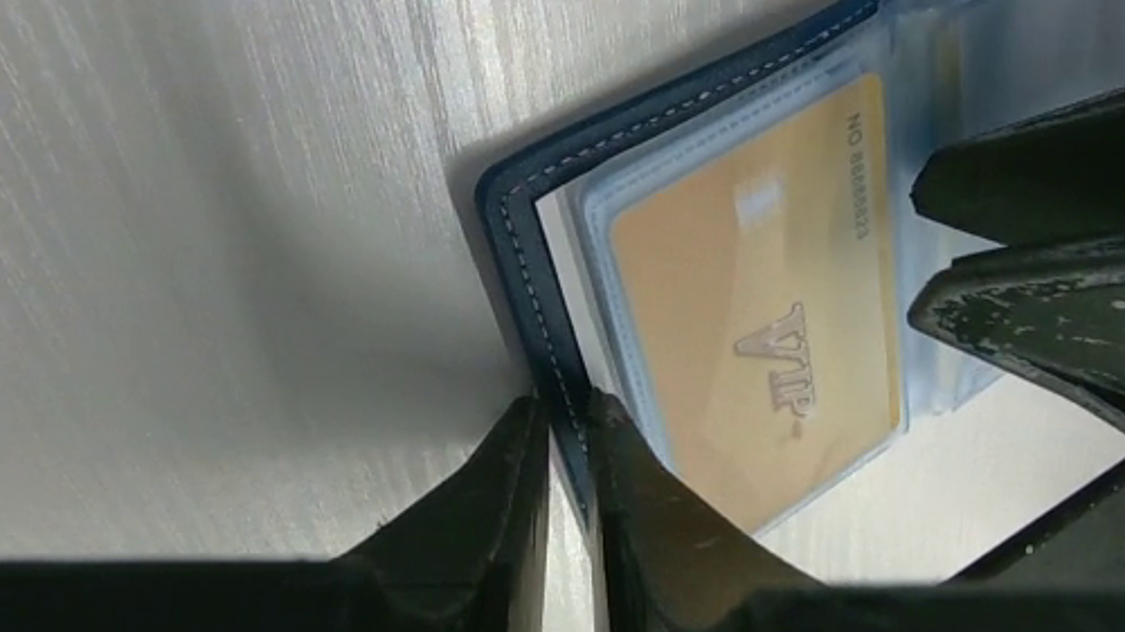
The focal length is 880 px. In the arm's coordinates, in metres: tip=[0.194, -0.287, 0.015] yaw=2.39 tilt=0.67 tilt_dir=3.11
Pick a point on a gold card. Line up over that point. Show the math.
Gold card: at (757, 262)
Where the gripper would land: (555, 405)
Error right in the image ≈ 0.035 m
Error up in the image ≈ 0.022 m
Image right, in the arm's axes = (cos(yaw), sin(yaw)) = (cos(2.39), sin(2.39)) = (-0.731, 0.683)
Image up, in the arm's axes = (-sin(yaw), cos(yaw)) = (-0.683, -0.731)
Move = error right · image right + error up · image up = 0.035 · (-0.731, 0.683) + 0.022 · (-0.683, -0.731) = (-0.041, 0.008) m
Target = tip + move = (0.194, -0.287) + (-0.041, 0.008) = (0.153, -0.279) m
Distance to move = √((-0.041)² + 0.008²) = 0.042 m
Lined up before moving (within 0.02 m)? 0.042 ≥ 0.02, so no
